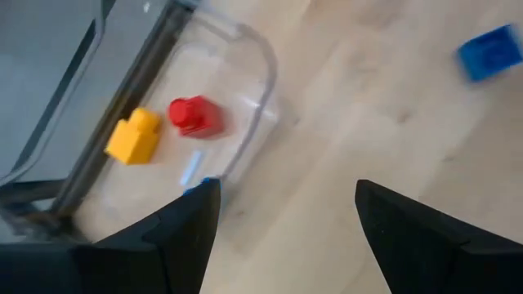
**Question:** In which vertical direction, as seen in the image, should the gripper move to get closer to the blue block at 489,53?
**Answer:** up

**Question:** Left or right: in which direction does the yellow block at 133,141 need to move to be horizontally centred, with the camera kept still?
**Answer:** right

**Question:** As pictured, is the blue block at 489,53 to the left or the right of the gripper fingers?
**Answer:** right

